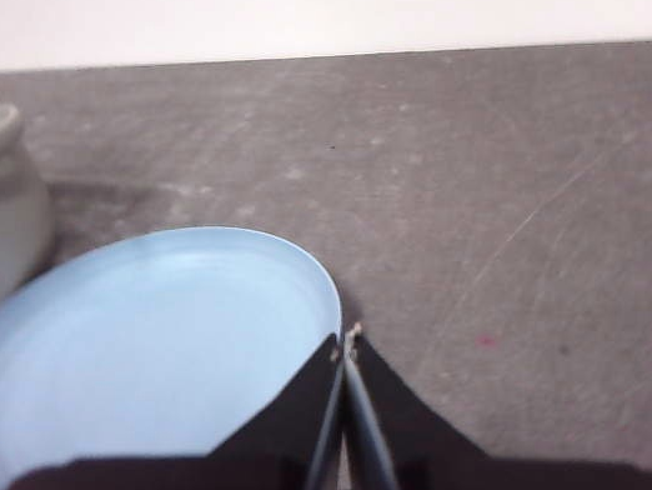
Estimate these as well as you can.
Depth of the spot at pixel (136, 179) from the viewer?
About 50.3 centimetres.

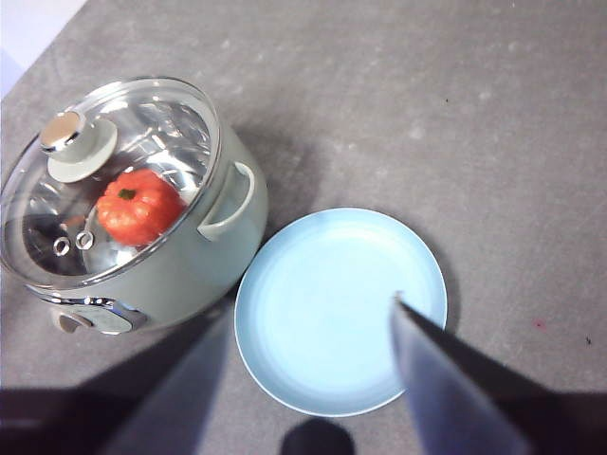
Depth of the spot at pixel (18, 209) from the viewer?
About 41.9 centimetres.

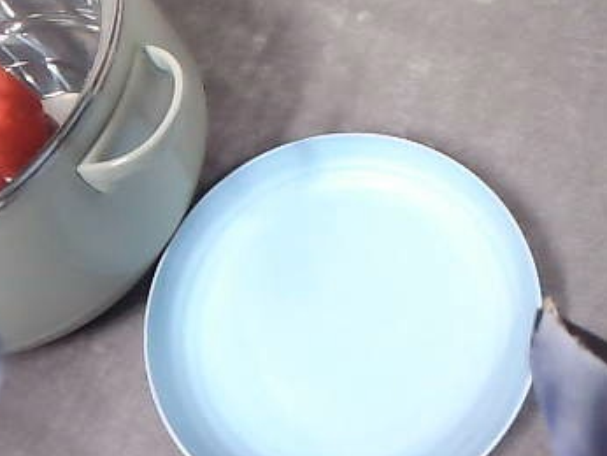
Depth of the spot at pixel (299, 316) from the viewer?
About 42.2 centimetres.

